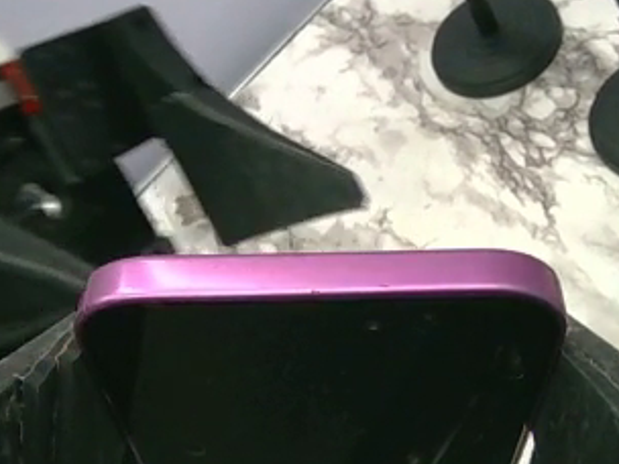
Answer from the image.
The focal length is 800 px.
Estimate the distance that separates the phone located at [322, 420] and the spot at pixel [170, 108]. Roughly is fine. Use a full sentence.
The real-world distance between the phone located at [322, 420] and the spot at pixel [170, 108] is approximately 8 inches.
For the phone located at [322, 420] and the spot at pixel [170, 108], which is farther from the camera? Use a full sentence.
Of the phone located at [322, 420] and the spot at pixel [170, 108], the more remote from the camera is the spot at pixel [170, 108].
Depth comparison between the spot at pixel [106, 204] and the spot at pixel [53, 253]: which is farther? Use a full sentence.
Of the spot at pixel [106, 204] and the spot at pixel [53, 253], the more distant from the viewpoint is the spot at pixel [106, 204].
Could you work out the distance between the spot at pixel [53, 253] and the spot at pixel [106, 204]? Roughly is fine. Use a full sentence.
The actual distance between the spot at pixel [53, 253] and the spot at pixel [106, 204] is close to 4 inches.
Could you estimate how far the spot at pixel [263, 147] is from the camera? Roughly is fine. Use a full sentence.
The spot at pixel [263, 147] lies at roughly 11 inches from the camera.
